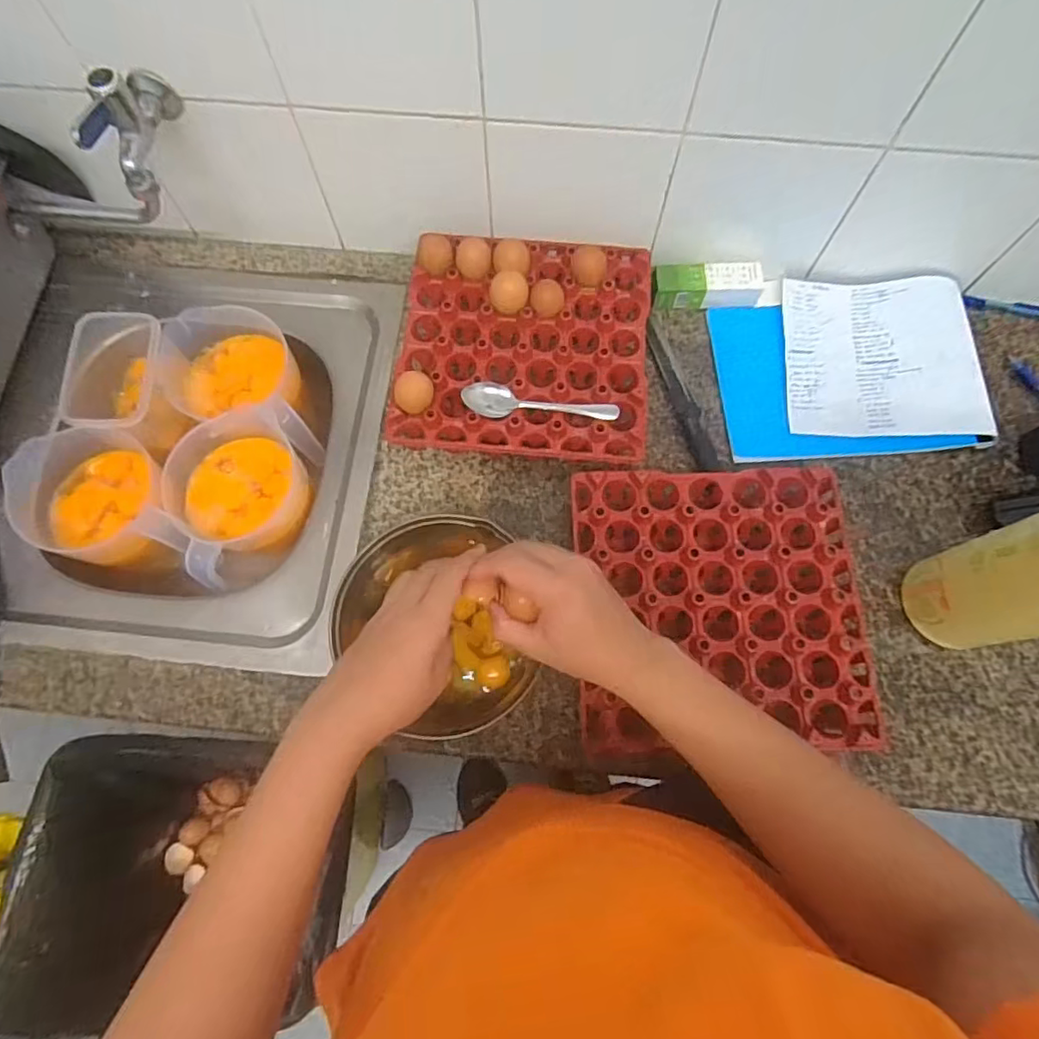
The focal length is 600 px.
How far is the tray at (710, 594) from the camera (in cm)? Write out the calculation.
Edge pixels: (580, 691), (878, 689)
Actual span ≈ 31.2 cm
Span in the image = sqrt((878 - 580)^2 + (691 - 689)^2) = 298 px
Distance from the camera = focal length * actual span / span in the image = 600 * 31.2 / 298 = 62.8 cm
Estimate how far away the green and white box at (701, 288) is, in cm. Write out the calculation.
Edge pixels: (652, 288), (764, 284)
Actual span ≈ 13.9 cm
Span in the image = sqrt((764 - 652)^2 + (288 - 284)^2) = 112 px
Distance from the camera = focal length * actual span / span in the image = 600 * 13.9 / 112 = 74.5 cm
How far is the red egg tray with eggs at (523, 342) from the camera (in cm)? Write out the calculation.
Edge pixels: (390, 383), (647, 383)
Actual span ≈ 30.5 cm
Span in the image = 647 - 390 = 257 px
Distance from the camera = focal length * actual span / span in the image = 600 * 30.5 / 257 = 71.2 cm
